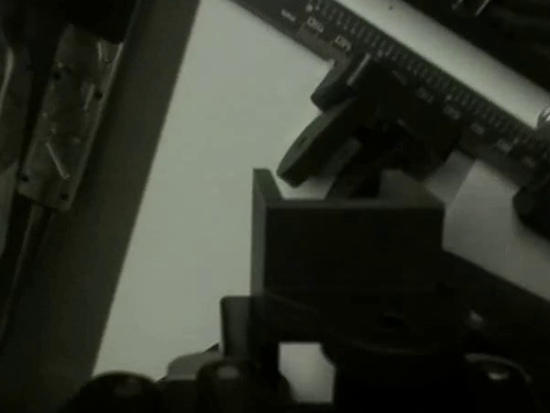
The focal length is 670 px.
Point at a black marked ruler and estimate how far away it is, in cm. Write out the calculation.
Position in the image: (439, 104)
Opposite edges: (327, 58), (356, 14)
Size in pixels = sqrt((356 - 327)^2 + (58 - 14)^2) = 53 px
True size: about 1.5 cm
Depth = focal length * true size / size in pixels = 670 * 1.5 / 53 = 19.0 cm
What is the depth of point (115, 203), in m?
0.249
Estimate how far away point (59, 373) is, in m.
0.294
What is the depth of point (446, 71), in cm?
20.6
